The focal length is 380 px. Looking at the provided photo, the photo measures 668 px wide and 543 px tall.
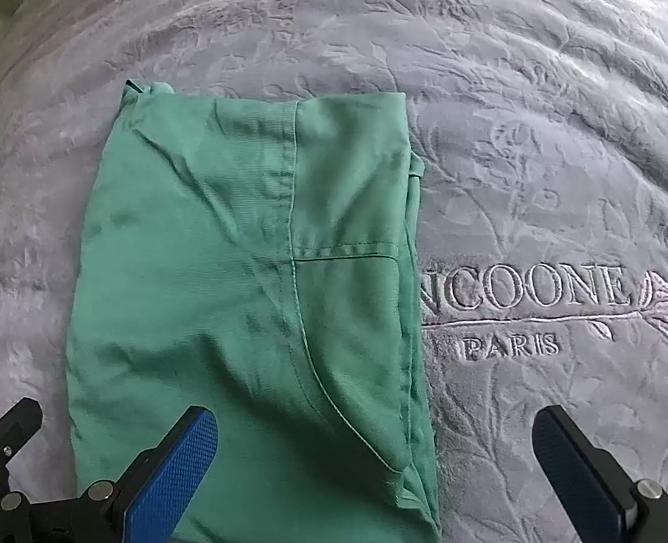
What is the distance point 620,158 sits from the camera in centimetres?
21.5

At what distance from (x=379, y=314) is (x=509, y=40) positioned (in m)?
0.251

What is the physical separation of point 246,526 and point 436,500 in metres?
0.112

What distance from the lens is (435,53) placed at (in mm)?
243

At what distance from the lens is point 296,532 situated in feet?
0.561

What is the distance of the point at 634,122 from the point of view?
0.218m

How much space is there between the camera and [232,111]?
24.9cm

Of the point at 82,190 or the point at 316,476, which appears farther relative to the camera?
the point at 82,190

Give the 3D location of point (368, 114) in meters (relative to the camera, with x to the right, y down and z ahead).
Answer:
(0.020, -0.101, 0.225)

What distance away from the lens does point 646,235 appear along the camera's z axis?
0.199 metres

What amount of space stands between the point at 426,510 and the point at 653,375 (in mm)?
173

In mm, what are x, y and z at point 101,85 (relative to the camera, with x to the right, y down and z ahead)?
(-256, -203, 312)

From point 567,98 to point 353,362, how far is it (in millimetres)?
254

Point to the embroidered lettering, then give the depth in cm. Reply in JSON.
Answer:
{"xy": [529, 308], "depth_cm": 20.5}

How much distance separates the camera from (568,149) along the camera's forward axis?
22.1 centimetres

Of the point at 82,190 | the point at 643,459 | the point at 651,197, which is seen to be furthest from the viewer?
the point at 82,190

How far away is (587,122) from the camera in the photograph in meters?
0.224

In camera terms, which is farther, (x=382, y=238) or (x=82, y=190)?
(x=82, y=190)
